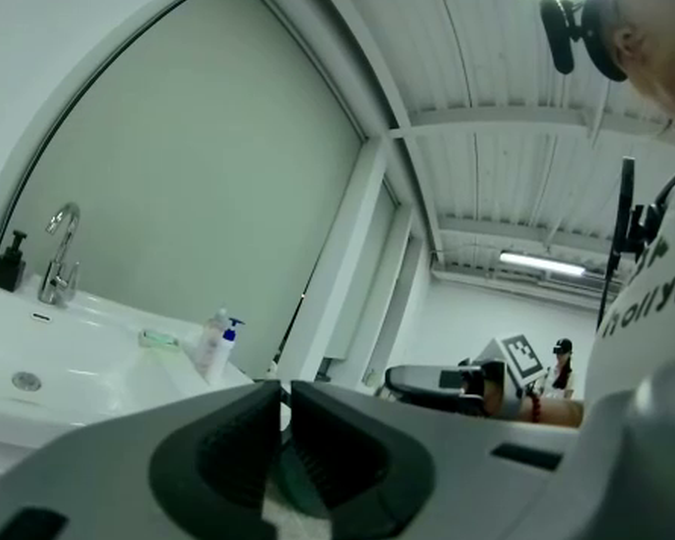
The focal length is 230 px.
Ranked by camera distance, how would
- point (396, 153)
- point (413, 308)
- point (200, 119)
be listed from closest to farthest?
point (200, 119) < point (396, 153) < point (413, 308)

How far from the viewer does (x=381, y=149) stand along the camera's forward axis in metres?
1.74

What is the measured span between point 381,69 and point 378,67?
22 mm

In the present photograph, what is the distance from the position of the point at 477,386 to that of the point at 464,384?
16 millimetres

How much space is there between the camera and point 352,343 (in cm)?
215.9

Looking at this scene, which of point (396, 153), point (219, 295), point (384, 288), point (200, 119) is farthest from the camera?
point (384, 288)

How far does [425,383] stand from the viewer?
9.05 inches

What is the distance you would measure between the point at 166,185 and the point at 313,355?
1.22 m

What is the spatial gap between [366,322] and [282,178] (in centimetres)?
153.5

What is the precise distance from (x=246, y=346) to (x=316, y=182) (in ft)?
3.56

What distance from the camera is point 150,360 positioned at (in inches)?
16.70

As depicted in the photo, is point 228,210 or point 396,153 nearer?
point 228,210

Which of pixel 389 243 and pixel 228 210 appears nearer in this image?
pixel 228 210

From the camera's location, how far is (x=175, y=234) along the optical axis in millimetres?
748

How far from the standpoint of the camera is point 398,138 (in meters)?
1.95

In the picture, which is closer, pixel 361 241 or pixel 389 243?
pixel 361 241

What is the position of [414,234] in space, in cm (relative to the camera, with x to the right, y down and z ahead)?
(103.0, -46.8, 305.2)

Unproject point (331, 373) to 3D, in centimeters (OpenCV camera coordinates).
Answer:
(-3.4, 100.5, 212.1)

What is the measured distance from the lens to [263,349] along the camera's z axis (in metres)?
1.28

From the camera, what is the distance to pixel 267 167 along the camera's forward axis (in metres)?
1.07

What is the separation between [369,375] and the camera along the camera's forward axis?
2.66m

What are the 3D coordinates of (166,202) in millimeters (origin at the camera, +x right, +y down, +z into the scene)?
(-635, -265, 694)

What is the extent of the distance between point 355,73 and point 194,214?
1.39 m
